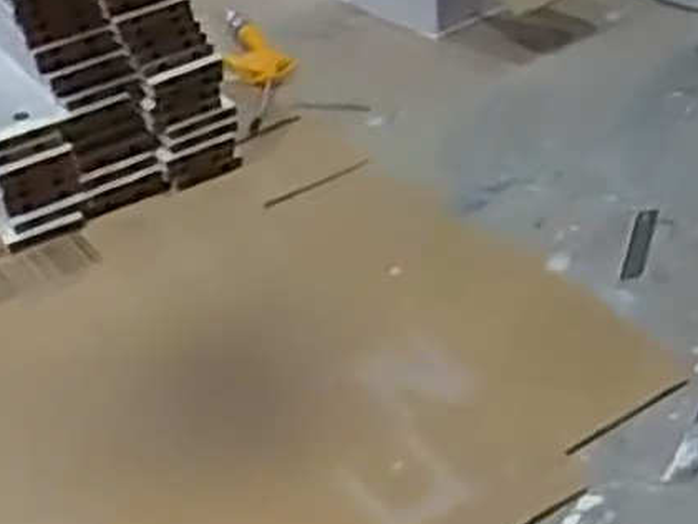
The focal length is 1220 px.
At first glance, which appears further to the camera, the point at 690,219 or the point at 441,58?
the point at 441,58

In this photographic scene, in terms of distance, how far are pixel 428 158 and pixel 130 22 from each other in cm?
30.6

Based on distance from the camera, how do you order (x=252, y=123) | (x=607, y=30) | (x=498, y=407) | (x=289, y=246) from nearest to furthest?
1. (x=498, y=407)
2. (x=289, y=246)
3. (x=252, y=123)
4. (x=607, y=30)

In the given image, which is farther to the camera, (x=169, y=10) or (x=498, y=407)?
(x=169, y=10)

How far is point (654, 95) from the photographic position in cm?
121.1

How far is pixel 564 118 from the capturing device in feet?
3.863

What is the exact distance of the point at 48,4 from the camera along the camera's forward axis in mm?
994

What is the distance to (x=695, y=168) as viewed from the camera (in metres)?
1.084

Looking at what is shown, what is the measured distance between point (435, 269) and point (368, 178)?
162mm

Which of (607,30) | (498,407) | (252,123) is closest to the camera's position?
(498,407)

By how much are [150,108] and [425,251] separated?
0.925 ft

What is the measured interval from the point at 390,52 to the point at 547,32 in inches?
6.79

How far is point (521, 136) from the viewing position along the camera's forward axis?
115.2cm

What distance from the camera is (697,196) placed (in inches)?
41.21

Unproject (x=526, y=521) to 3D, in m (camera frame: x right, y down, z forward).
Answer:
(0.110, 0.161, 0.777)

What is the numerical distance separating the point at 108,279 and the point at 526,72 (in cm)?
51.9

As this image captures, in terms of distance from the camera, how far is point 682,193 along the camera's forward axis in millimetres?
1056

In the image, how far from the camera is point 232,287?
97.7 cm

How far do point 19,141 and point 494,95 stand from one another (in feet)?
1.565

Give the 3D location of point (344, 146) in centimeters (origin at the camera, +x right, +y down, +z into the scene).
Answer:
(-0.5, -11.0, 115.9)

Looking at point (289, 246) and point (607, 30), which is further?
point (607, 30)

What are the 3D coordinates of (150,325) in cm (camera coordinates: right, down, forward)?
(-15.5, 5.0, 95.2)

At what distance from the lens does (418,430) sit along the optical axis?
82.6cm
